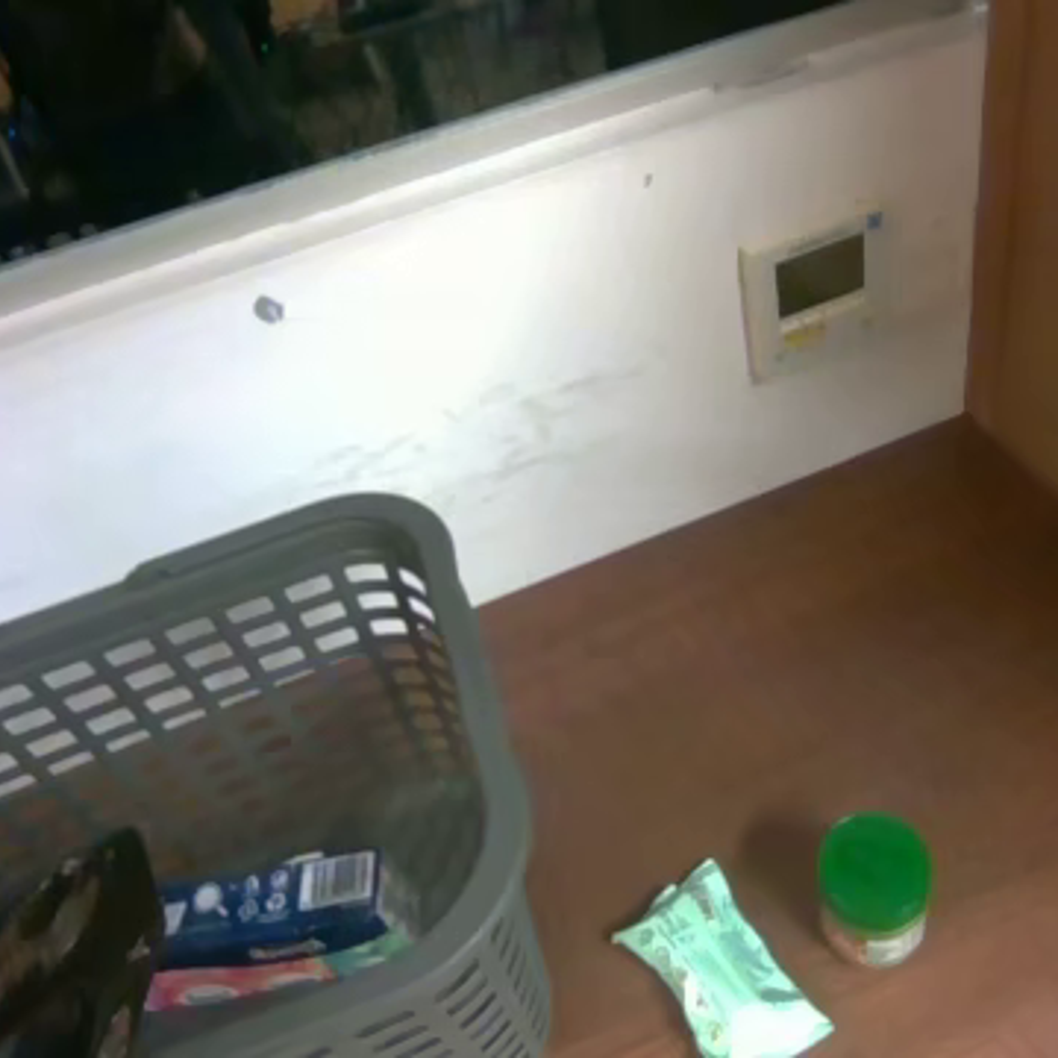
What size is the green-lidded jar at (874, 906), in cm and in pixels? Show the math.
Physical size ≈ 9.1 cm
Opposite edges: (874, 815), (874, 965)
Apparent size = 965 - 815 = 150 px
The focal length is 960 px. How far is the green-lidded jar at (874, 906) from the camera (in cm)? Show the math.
Distance = focal length × physical size / apparent size = 960 × 9.1 / 150 = 58.2 cm
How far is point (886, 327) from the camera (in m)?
0.84
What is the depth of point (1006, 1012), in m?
0.57
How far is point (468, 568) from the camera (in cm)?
83.6
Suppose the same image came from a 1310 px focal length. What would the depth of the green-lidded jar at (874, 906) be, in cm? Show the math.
Distance = focal length × physical size / apparent size = 1310 × 9.1 / 150 = 79.5 cm
